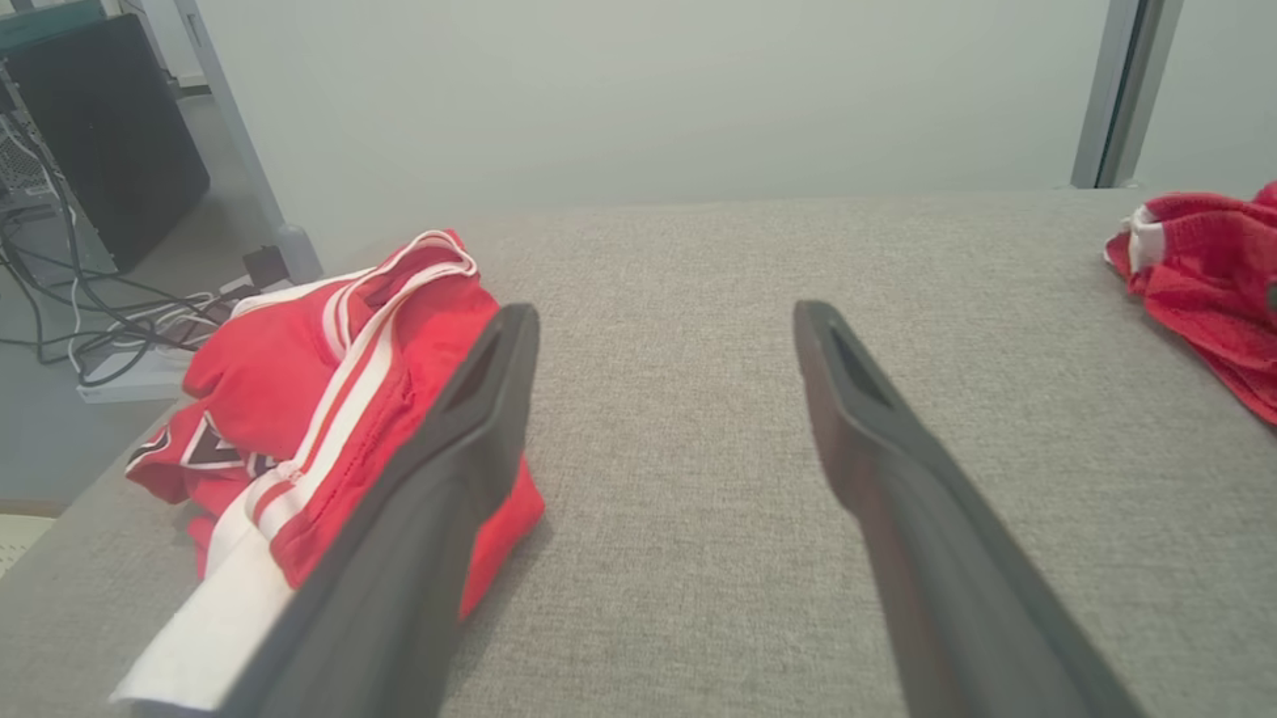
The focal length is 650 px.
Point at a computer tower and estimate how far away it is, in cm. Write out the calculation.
Location: (85, 97)
Edge pixels: (20, 46), (126, 271)
Size in pixels = √((126 - 20)² + (271 - 46)²) = 249 px
True size ≈ 43.3 cm
Distance = focal length · true size / size in pixels = 650 · 43.3 / 249 = 113.0 cm
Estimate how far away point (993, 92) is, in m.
0.654
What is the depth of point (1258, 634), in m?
0.171
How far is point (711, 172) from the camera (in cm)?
72.2
